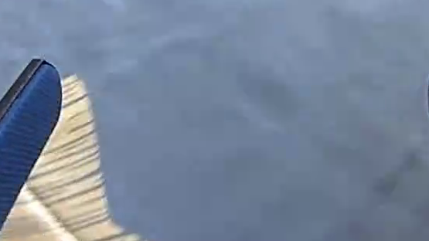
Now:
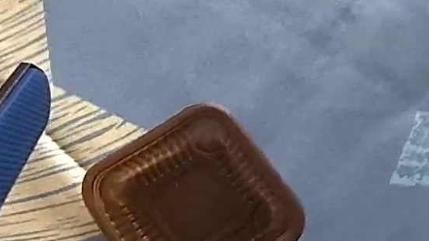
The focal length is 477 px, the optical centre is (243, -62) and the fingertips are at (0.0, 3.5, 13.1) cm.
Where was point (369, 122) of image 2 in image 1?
out of view
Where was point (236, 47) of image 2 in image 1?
[300, 196]
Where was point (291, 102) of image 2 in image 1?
out of view
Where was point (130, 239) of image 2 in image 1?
out of view
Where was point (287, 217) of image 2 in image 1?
out of view
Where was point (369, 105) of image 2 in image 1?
out of view
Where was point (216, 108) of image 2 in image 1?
out of view
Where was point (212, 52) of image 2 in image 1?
[276, 201]
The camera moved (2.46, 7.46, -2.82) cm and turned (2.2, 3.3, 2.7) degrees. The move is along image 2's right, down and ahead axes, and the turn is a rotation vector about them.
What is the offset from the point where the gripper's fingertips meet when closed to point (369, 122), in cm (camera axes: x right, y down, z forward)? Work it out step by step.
Same point in image 1: out of view, so can't triangulate
Depth: about 20.6 cm
Right of the camera: about 5.9 cm
Down from the camera: about 8.6 cm
Offset = (right, down, depth) - fingertips = (5.9, 8.6, 20.6) - (0.0, 3.5, 13.1) = (5.9, 5.1, 7.5) cm
Would closing now pinch that exact spot? no
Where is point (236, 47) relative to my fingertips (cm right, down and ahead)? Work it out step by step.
Same point in image 1: (300, 196)
Lens distortion: too large to triangulate
Depth: about 22.4 cm
Right of the camera = (x - centre x) * depth / focal length = (236 - 243) * 22.4 / 477 = -0.3 cm
Down from the camera = (y - centre y) * depth / focal length = (47 - (-62)) * 22.4 / 477 = 5.1 cm
Offset = (right, down, depth) - fingertips = (-0.3, 5.1, 22.4) - (0.0, 3.5, 13.1) = (-0.3, 1.6, 9.3) cm
Would closing now pinch that exact spot? no
